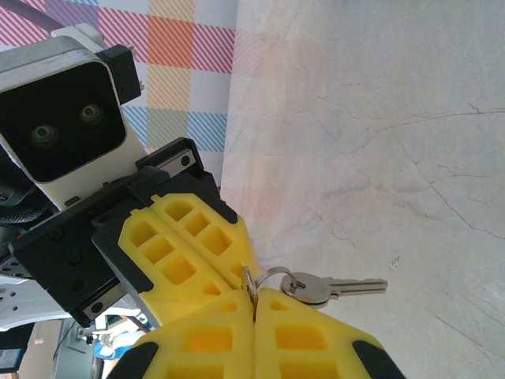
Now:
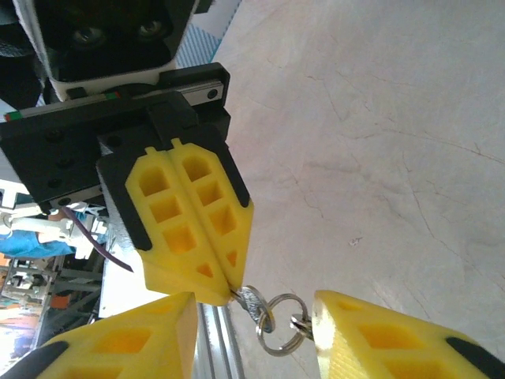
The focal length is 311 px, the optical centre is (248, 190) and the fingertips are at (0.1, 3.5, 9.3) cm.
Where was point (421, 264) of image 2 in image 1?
[475, 267]
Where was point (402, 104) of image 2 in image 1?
[382, 98]
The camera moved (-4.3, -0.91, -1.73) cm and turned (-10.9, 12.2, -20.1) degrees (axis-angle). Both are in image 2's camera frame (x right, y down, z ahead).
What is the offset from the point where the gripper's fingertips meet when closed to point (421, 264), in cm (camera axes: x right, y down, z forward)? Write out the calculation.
Match in image 1: (475, 267)
Lens distortion: small
With the camera's turn undone = (475, 267) rotated by (10.9, -12.2, 20.1) degrees = (356, 254)
Disparity in x = 356 - 421 = -65 px
Pixels from centre = 356 - 248 = 108 px
Depth = (focal length * move right - pixels from centre * move ahead) / disparity = (311 * (-4.3) - 108 * (-1.73)) / (-65) = (-1337.3 - (-186.84)) / (-65) = -1150.46 / (-65) = 17.7 cm
Right of the camera: about 10.0 cm
Down from the camera: about 4.3 cm
From the fingertips = (right, down, depth) - fingertips = (10.0, 4.3, 17.7) - (0.1, 3.5, 9.3) = (9.9, 0.8, 8.4) cm
Between the fingers? no
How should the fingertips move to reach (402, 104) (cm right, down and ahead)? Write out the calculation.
Match in image 1: (382, 98)
Lens distortion: small
With the camera's turn undone = (382, 98) rotated by (10.9, -12.2, 20.1) degrees = (348, 81)
Disparity in x = 348 - 402 = -54 px
Pixels from centre = 348 - 248 = 100 px
Depth = (focal length * move right - pixels from centre * move ahead) / disparity = (311 * (-4.3) - 100 * (-1.73)) / (-54) = (-1337.3 - (-173)) / (-54) = -1164.3 / (-54) = 21.6 cm
Right of the camera = (x - centre x) * depth / focal length = (402 - 248) * 21.6 / 311 = 10.7 cm
Down from the camera = (y - centre y) * depth / focal length = (104 - 190) * 21.6 / 311 = -6.0 cm
From the fingertips = (right, down, depth) - fingertips = (10.7, -6.0, 21.6) - (0.1, 3.5, 9.3) = (10.6, -9.5, 12.3) cm
Between the fingers? no
